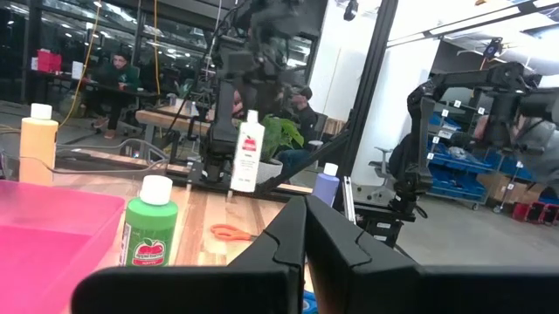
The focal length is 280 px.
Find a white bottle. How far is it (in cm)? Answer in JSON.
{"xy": [251, 130], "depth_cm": 56.2}
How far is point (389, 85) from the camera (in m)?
3.717
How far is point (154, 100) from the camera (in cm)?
353.6
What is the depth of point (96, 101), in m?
3.512
